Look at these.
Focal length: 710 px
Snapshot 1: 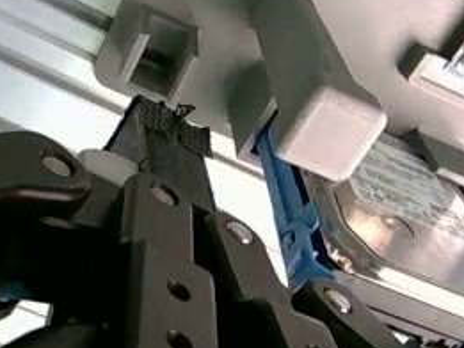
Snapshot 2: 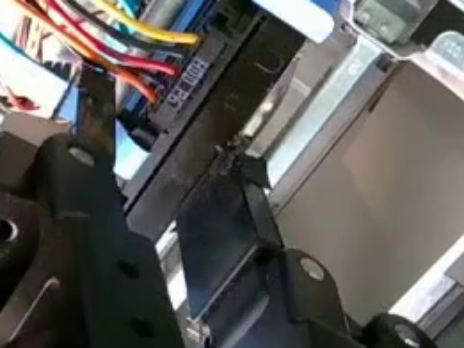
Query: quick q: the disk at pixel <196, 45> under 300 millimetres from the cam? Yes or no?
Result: Yes
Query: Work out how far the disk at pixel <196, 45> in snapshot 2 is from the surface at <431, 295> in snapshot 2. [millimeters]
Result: 75
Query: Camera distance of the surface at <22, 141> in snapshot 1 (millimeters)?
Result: 112
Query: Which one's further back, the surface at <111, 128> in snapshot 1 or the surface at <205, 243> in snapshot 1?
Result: surface at <111, 128> in snapshot 1
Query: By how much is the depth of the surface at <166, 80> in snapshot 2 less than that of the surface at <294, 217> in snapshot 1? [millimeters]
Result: 127
